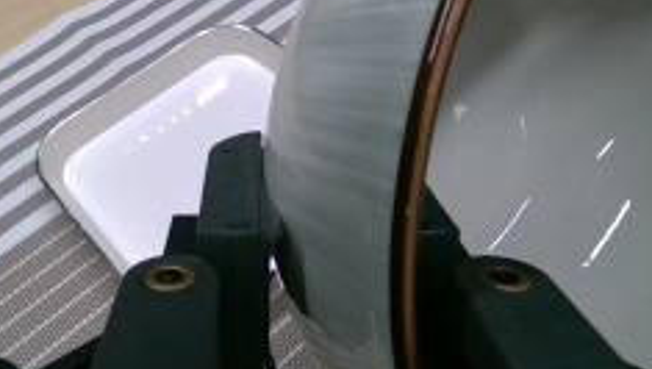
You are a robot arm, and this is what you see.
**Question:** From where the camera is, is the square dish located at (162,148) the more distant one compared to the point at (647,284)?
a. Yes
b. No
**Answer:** a. Yes

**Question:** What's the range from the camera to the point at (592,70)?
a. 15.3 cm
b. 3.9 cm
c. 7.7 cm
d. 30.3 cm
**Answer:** a. 15.3 cm

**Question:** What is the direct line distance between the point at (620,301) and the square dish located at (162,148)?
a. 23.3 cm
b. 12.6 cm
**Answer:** a. 23.3 cm

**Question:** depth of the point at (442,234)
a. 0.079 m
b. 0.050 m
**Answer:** a. 0.079 m

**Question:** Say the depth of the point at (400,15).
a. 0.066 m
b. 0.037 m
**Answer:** a. 0.066 m

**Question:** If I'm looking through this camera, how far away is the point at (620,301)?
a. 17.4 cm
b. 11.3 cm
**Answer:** a. 17.4 cm

